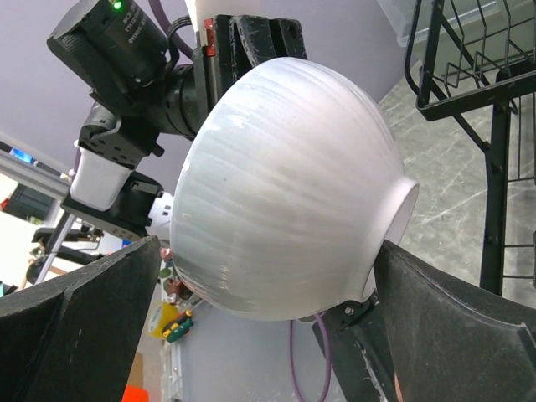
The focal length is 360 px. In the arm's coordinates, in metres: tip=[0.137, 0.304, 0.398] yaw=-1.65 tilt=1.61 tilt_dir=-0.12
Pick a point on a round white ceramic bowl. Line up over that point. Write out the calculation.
Round white ceramic bowl: at (295, 197)
Going straight down, the gripper lands: right of the picture
Error right in the picture ≈ 0.035 m, ignoring height (the point only appears left of the landing spot because of the viewpoint)
Error up in the picture ≈ -0.008 m
Picture right, in the arm's axes = (cos(yaw), sin(yaw)) = (cos(-1.65), sin(-1.65)) = (-0.079, -0.997)
Picture up, in the arm's axes = (-sin(yaw), cos(yaw)) = (0.997, -0.079)
Move = error right × picture right + error up × picture up = 0.035 × (-0.079, -0.997) + (-0.008) × (0.997, -0.079) = (-0.011, -0.034) m
New position = tip + move = (0.137, 0.304) + (-0.011, -0.034) = (0.126, 0.270) m
Length of the move = √((-0.011)² + (-0.034)²) = 0.036 m
Lined up already (within 0.02 m)? 0.036 ≥ 0.02, so no
